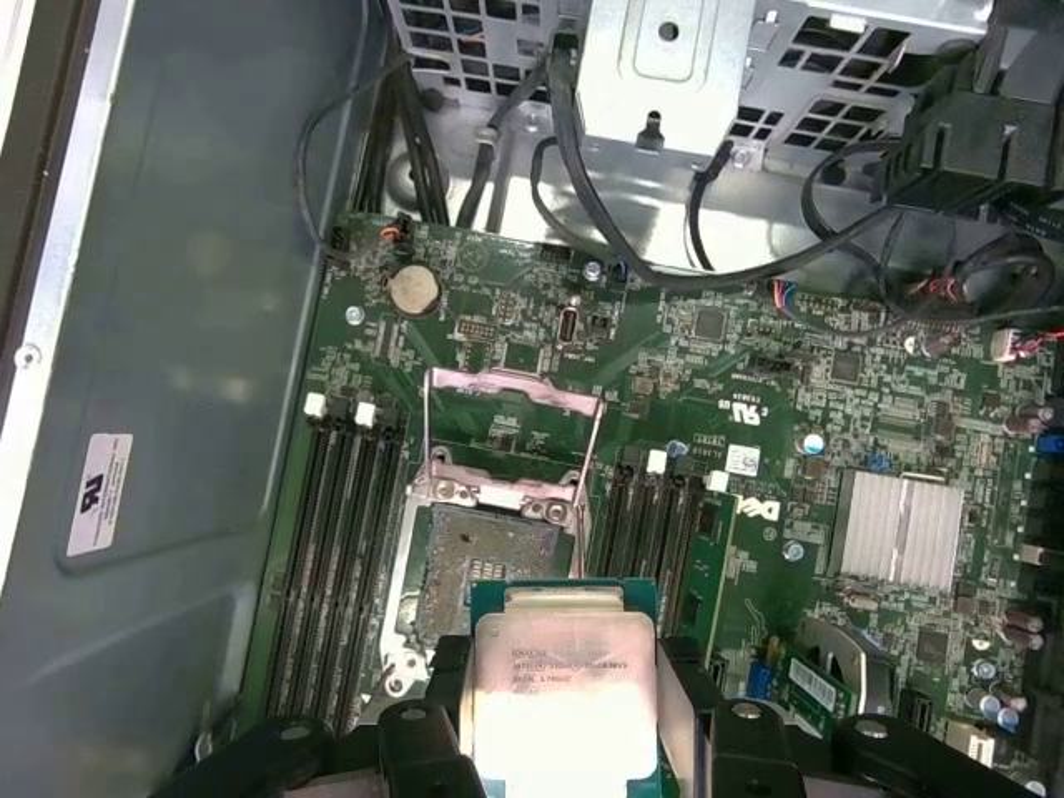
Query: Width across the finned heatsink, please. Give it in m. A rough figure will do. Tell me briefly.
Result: Somewhere near 0.05 metres.
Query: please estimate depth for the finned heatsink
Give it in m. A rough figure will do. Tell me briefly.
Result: 0.26 metres, roughly.
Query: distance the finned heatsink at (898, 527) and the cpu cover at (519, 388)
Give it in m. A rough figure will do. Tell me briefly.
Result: Around 0.16 metres, point to point.
